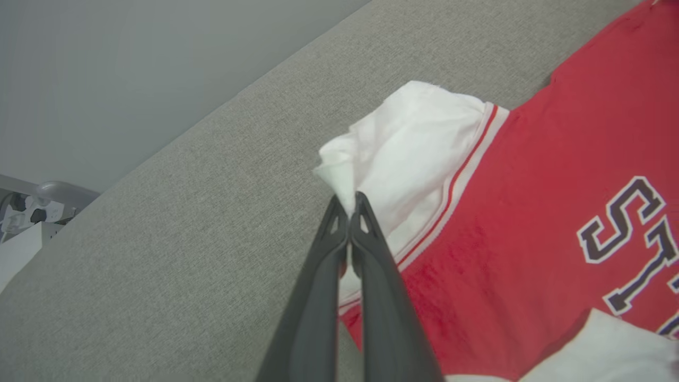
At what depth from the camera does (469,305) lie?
0.507ft

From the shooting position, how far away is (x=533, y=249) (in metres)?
0.159

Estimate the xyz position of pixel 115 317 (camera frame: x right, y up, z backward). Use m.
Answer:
(-0.173, -0.104, -0.191)

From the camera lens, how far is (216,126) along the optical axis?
248 mm

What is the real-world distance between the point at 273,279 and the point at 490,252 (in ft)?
0.474

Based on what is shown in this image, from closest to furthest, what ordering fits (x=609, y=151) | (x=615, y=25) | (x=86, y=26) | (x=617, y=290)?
(x=617, y=290)
(x=609, y=151)
(x=615, y=25)
(x=86, y=26)

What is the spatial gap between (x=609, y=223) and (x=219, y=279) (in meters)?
0.264

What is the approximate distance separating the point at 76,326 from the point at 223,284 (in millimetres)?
138

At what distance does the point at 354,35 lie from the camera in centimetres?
26.0

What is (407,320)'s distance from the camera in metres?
0.059

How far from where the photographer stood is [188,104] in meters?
0.440

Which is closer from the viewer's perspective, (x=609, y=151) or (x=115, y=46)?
(x=609, y=151)

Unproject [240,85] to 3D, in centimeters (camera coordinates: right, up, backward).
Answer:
(-17.8, 17.6, -46.3)

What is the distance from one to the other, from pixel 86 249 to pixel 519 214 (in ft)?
1.160

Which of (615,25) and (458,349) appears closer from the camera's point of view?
(458,349)

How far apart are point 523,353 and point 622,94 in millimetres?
201

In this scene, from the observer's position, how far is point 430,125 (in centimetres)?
14.3

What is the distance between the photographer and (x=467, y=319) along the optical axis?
0.152 m

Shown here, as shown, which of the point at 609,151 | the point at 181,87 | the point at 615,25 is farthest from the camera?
the point at 181,87

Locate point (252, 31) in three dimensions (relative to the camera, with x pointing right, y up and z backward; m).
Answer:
(-0.134, 0.238, -0.399)

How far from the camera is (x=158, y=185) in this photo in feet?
0.761

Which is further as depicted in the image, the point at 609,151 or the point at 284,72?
the point at 284,72

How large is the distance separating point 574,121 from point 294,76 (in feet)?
0.771
